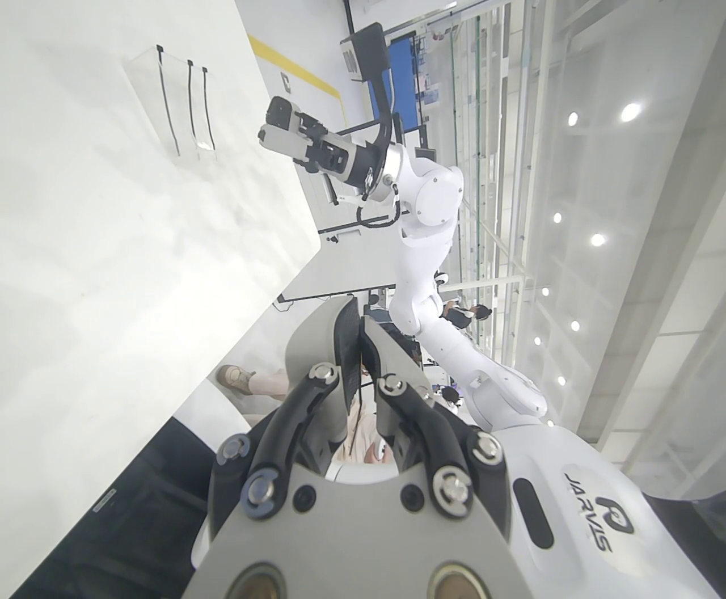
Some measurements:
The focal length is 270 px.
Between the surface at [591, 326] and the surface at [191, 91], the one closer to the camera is the surface at [191, 91].
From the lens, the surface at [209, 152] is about 14.2 inches away.
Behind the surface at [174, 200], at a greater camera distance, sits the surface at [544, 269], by 154.4 inches.
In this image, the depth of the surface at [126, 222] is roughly 9.8 inches.
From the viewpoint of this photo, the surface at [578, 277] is 140.9 inches away.
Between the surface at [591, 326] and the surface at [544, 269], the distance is 46.2 inches.
